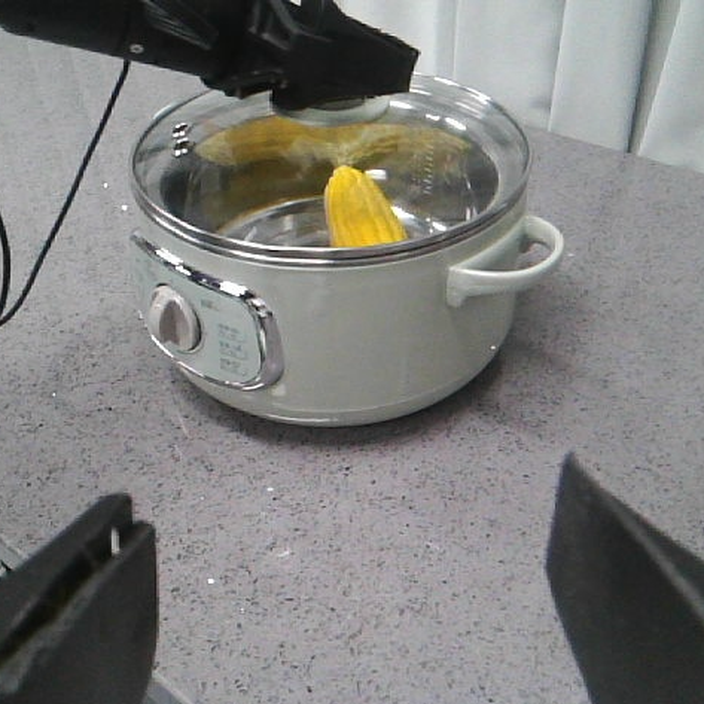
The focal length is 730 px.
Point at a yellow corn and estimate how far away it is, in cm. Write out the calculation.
Pixel: (363, 209)
Endpoints: (326, 210), (389, 201)
Size in pixels = sqrt((389 - 326)^2 + (210 - 201)^2) = 64 px
Real size ≈ 4.3 cm
Depth = focal length * real size / size in pixels = 730 * 4.3 / 64 = 49.0 cm
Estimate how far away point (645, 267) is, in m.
0.581
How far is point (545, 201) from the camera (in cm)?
65.8
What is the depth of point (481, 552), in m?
0.387
